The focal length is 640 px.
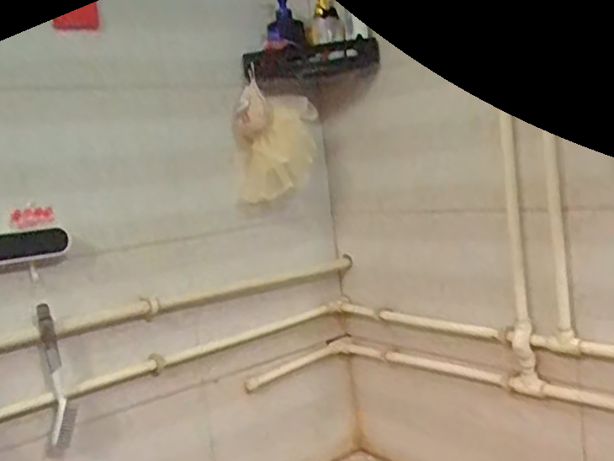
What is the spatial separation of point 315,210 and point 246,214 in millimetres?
186

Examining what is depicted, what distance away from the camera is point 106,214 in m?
1.20

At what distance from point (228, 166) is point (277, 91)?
0.655ft

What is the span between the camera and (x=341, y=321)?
152.1cm

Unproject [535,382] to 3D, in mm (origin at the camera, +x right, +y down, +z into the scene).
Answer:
(403, 268, 1128)

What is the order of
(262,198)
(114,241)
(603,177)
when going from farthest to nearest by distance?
(262,198) → (114,241) → (603,177)

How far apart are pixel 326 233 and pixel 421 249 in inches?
9.16

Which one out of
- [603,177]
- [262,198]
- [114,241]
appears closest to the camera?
[603,177]

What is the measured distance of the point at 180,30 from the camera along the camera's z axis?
1268 mm

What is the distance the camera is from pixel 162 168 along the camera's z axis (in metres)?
1.29

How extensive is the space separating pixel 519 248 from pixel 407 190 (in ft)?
1.31

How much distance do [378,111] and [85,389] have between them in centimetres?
82.7

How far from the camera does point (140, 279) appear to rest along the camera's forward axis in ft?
4.26

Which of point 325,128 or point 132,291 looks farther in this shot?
point 325,128

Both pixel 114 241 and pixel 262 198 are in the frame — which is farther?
pixel 262 198

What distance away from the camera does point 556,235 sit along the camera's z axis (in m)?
1.06

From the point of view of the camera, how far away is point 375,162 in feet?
4.83

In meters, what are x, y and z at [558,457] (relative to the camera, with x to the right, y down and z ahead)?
(0.442, 0.400, 1.126)

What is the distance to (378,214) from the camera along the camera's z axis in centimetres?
150.5

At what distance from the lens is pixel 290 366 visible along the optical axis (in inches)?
56.79

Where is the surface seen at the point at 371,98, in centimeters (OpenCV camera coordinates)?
(14.2, -29.2, 140.6)

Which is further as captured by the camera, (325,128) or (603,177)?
(325,128)

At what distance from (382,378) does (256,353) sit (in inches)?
11.57
